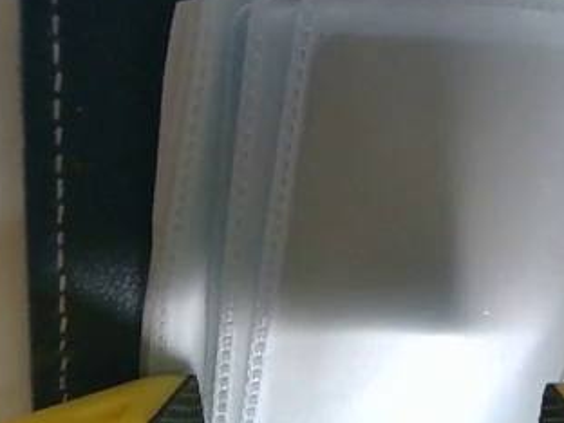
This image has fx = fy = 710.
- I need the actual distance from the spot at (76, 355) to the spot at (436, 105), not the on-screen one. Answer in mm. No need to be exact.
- 54 millimetres
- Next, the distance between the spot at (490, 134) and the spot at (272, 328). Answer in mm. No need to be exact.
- 38 millimetres
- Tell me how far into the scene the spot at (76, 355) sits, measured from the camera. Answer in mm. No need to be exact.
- 93 millimetres
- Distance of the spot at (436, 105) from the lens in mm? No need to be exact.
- 85 millimetres
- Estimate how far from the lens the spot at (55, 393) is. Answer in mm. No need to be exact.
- 95 millimetres
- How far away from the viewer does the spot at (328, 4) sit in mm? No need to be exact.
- 76 millimetres
